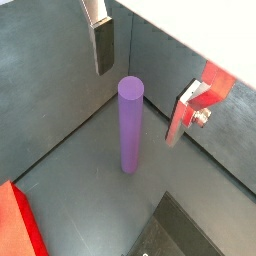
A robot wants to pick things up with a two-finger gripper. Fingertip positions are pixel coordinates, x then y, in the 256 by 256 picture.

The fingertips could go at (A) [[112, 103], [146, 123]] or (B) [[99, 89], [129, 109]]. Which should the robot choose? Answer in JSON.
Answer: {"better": "A", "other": "finger_hits_object"}

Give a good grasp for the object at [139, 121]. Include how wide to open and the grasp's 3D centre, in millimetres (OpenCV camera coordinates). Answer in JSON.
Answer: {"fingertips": [[110, 109], [149, 111]], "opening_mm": 53, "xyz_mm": [7, -19, 215]}

